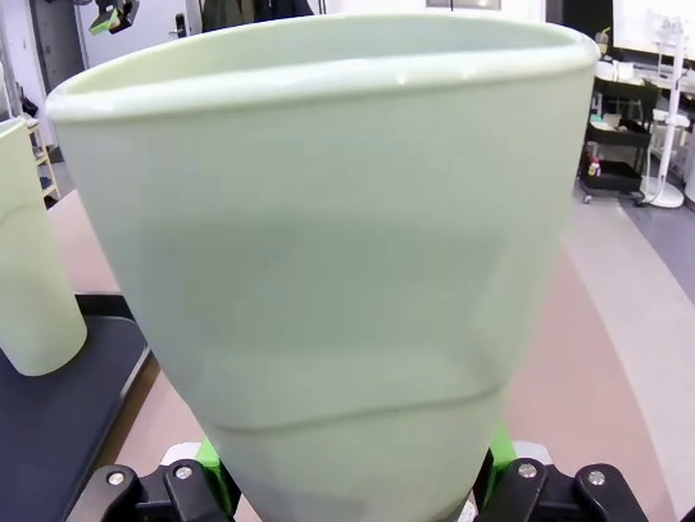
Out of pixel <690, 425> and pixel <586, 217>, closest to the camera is pixel <690, 425>.
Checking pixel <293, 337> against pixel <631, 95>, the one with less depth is pixel <293, 337>.
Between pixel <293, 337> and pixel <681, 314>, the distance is one hundred ninety-seven centimetres.
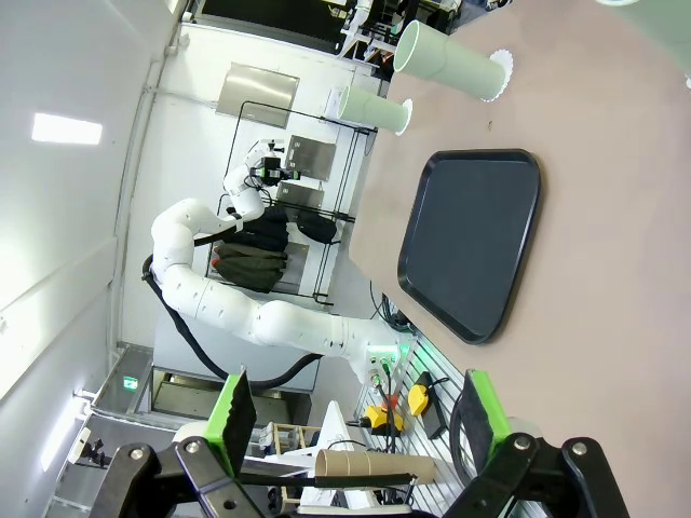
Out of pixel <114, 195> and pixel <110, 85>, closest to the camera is pixel <110, 85>.
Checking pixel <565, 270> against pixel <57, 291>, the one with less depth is pixel <565, 270>.
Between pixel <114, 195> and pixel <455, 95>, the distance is three hundred eighty-nine centimetres.
